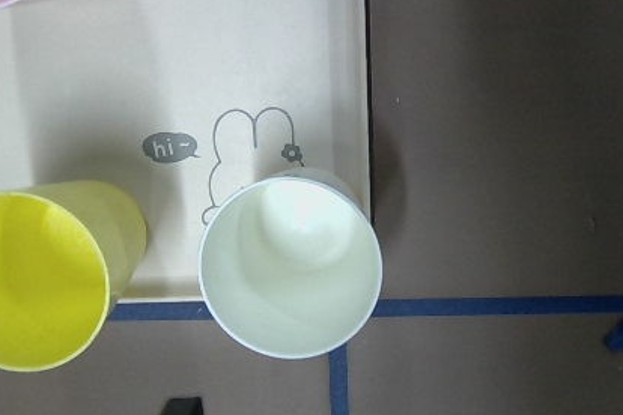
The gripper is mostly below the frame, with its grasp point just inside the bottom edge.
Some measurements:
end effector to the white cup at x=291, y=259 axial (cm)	20.4
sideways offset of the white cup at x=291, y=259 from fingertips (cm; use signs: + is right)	-5.5
